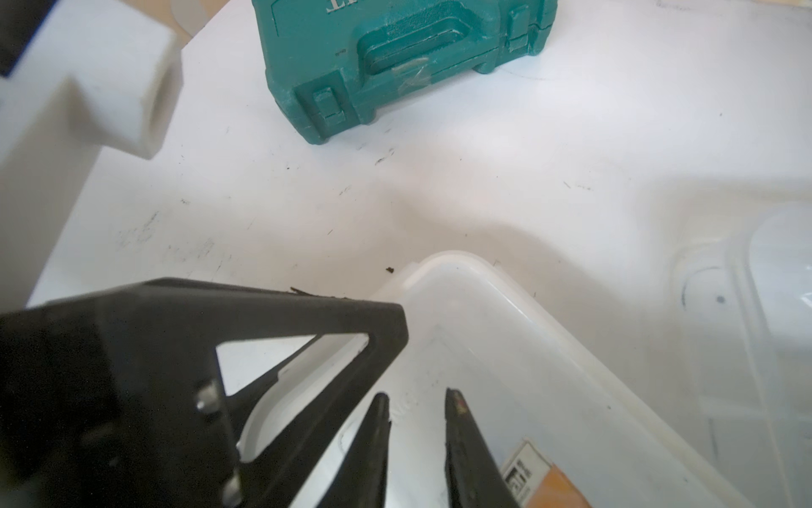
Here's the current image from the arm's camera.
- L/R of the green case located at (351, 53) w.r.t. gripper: left
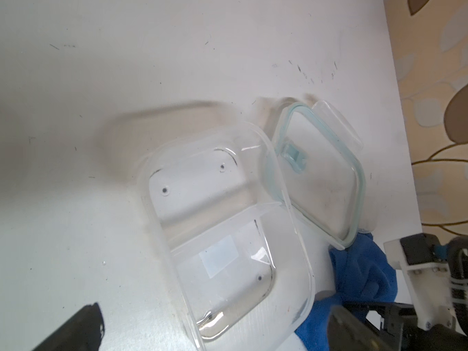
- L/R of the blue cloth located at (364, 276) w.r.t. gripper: right
